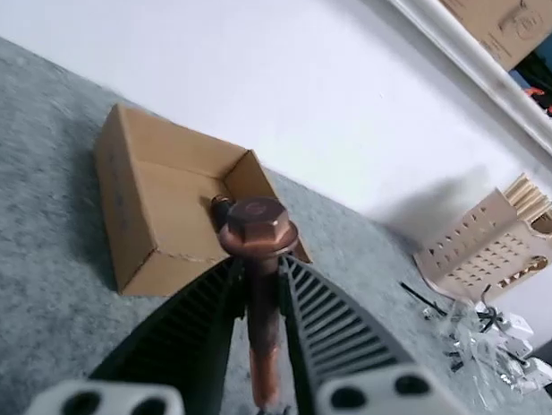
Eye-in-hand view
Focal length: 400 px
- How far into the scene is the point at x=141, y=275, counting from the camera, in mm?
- 254 millimeters
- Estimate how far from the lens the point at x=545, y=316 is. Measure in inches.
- 37.1 inches
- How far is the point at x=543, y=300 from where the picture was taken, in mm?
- 892 millimeters
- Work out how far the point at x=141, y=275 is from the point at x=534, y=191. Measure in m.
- 0.568 meters
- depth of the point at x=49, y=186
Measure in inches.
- 11.4 inches
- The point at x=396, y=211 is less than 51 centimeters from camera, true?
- Nope
